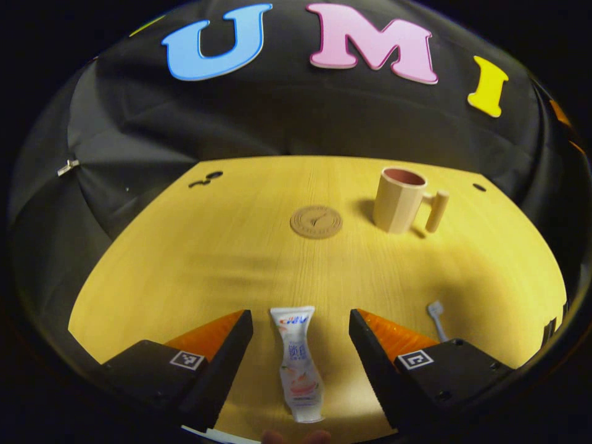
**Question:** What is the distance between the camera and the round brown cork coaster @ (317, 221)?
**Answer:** 36 cm.

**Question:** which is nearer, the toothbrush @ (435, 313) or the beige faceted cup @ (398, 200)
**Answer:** The toothbrush.

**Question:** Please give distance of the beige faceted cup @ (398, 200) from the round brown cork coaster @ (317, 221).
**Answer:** 15 cm.

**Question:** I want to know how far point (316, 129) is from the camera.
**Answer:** 53 cm.

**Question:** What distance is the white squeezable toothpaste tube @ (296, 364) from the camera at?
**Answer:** 14 cm.

